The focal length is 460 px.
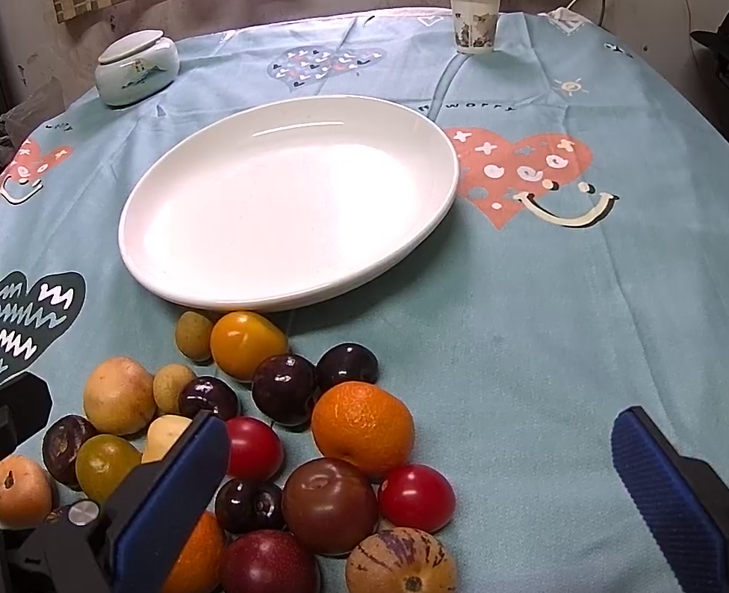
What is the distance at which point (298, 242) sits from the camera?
30.9 centimetres

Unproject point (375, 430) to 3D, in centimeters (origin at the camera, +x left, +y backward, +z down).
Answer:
(-0.4, -18.0, 5.4)

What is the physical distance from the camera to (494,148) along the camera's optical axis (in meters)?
0.370

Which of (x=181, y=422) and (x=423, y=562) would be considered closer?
(x=423, y=562)

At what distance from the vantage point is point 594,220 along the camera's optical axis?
0.296 metres

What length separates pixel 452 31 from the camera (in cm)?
60.3

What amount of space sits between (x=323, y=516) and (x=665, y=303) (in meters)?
0.229

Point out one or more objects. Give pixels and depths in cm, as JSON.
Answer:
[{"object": "striped melon-like fruit", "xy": [401, 576], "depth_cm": 14.1}]

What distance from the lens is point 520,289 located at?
0.266 metres

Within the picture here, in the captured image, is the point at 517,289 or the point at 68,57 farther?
the point at 68,57

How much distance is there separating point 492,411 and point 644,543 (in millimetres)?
99

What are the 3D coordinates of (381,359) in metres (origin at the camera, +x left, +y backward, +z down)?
(-0.009, -0.245, 0.034)

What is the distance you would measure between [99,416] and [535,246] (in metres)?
0.285

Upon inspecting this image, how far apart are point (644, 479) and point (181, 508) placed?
0.102 meters

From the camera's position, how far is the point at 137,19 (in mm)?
1107

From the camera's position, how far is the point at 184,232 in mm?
332

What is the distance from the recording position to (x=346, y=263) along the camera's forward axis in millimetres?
290

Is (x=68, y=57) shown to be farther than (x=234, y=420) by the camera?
Yes
